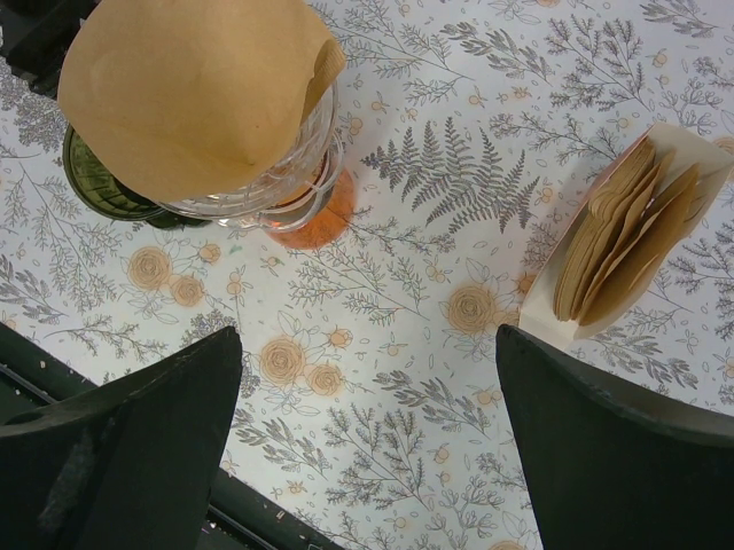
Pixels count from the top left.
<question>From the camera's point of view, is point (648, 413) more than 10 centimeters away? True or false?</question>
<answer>False</answer>
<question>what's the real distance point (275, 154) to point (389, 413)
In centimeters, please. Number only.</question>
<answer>28.1</answer>
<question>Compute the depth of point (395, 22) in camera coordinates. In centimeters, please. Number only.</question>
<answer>41.1</answer>
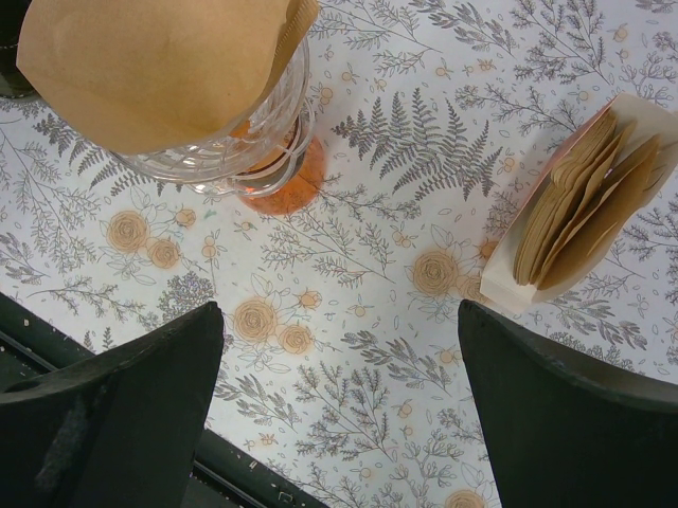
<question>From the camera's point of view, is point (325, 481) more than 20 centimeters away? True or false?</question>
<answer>True</answer>
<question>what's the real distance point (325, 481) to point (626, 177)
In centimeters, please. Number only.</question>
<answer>35.3</answer>
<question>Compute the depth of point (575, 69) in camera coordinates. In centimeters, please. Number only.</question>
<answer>38.4</answer>
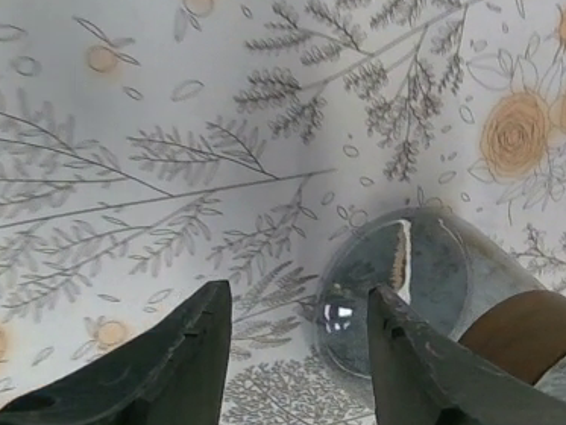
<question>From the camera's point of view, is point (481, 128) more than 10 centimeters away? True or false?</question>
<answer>True</answer>
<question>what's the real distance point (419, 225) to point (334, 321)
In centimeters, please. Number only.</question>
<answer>5.6</answer>
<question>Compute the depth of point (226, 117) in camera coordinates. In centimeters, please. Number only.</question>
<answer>21.3</answer>
